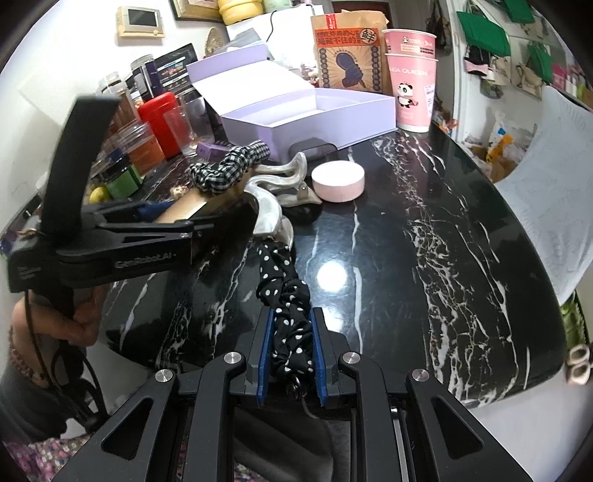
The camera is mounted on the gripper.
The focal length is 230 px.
**Question:** Depth reading at the surface at <146, 195>?
a: 1585 millimetres b: 721 millimetres c: 328 millimetres
**Answer:** c

**Question:** Depth reading at the surface at <238, 106>?
a: 686 millimetres b: 1272 millimetres c: 370 millimetres d: 2359 millimetres
**Answer:** c

**Question:** Depth reading at the surface at <382, 293>?
a: 92 millimetres b: 136 millimetres
**Answer:** b

**Question:** Depth reading at the surface at <429, 289>?
a: 257 millimetres b: 129 millimetres c: 64 millimetres
**Answer:** b

